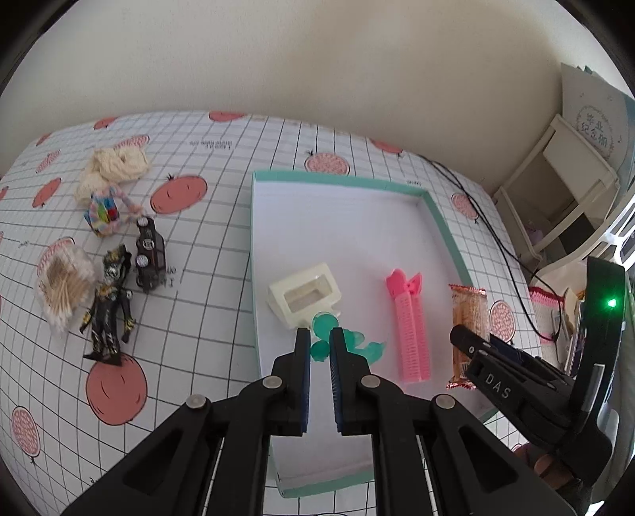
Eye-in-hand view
1. What's the camera depth reading for the black toy car? I need it in centimeters. (Use "not visible" if it's out of view.)
16.7cm
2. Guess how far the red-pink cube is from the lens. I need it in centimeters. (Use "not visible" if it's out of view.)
not visible
